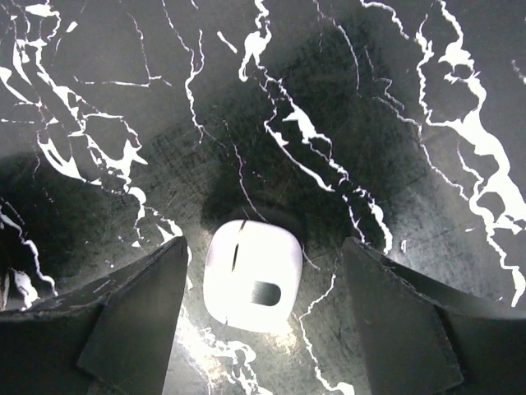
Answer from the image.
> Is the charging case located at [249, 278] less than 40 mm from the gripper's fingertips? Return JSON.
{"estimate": true}
